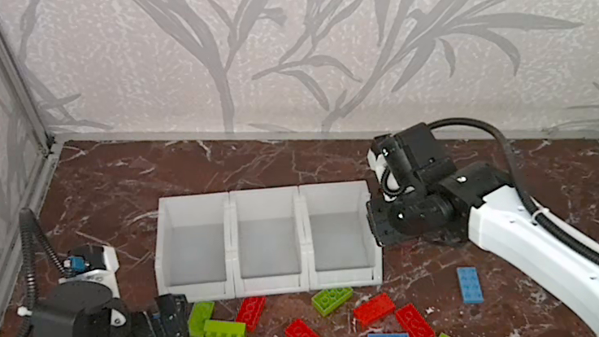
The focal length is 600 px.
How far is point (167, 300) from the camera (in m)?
0.66
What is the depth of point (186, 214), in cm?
102.7
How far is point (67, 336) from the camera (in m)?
0.51
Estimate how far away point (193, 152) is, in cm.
121.3
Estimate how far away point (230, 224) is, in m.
1.00
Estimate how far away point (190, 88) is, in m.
1.18
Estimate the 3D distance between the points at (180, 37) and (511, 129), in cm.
70.3
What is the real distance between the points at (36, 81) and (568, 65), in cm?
102.8
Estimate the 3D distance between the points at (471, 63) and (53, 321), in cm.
90.2
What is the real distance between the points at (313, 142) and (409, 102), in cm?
21.1
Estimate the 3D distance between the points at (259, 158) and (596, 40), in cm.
67.3
